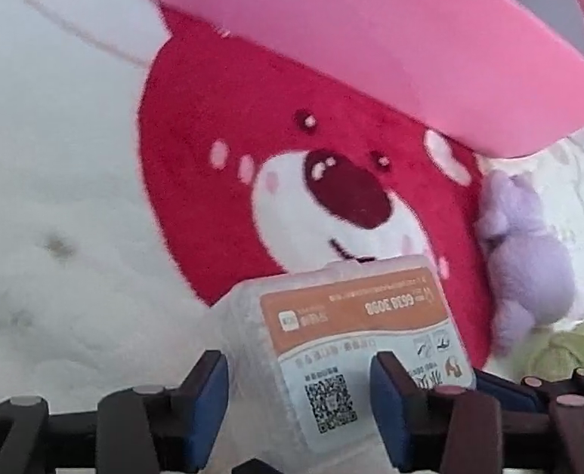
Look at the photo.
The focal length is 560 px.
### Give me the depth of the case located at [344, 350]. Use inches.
5.9 in

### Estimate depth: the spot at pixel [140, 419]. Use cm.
9.0 cm

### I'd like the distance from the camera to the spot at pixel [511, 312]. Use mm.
309 mm

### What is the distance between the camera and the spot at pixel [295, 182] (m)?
0.274 m

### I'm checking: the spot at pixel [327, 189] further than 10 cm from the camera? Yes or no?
yes

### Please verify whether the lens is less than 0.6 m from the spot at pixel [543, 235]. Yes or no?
yes

